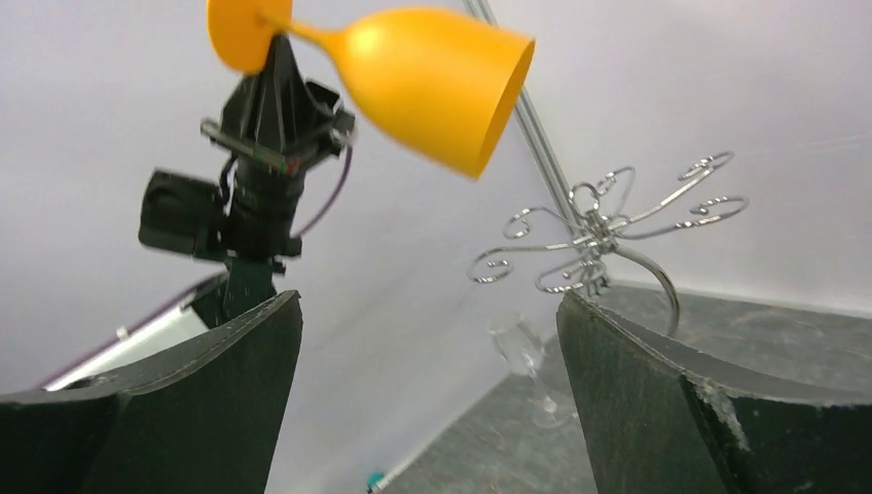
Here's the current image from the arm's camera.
(1) Is the gripper currently to the right of the disc, so that it must move left? Write 1 for yes and 0 for no.
Solution: 1
(2) How far ahead of your fingertips is the disc, counting only the way the gripper faces? Answer in cm. Number only.
Solution: 18.3
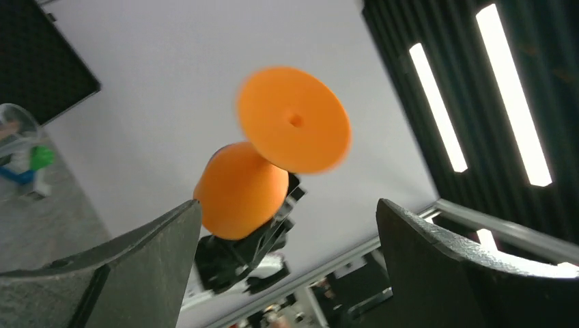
(3) How far ahead of your fingertips is the disc at (x=294, y=121), counting only the way the gripper faces? Answer in cm. Number only.
Solution: 5.0
